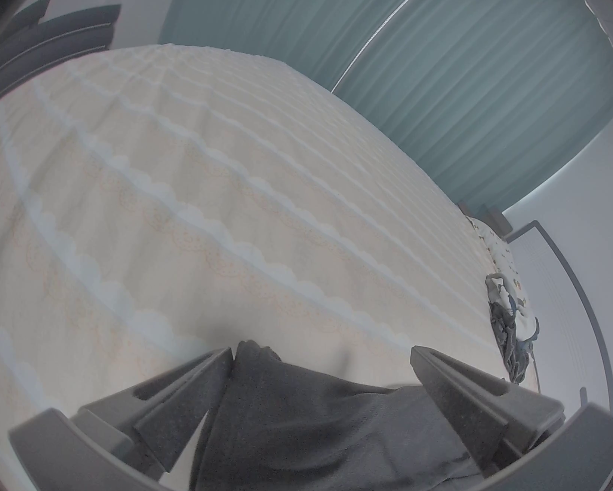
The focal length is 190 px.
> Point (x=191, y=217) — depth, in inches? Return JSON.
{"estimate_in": 5}
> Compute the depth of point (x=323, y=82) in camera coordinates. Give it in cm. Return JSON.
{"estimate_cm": 105}
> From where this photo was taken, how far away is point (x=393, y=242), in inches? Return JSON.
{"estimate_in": 11}
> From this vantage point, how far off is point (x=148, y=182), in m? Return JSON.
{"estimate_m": 0.13}
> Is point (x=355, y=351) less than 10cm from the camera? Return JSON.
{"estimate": false}
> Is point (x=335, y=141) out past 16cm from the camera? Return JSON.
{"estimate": true}
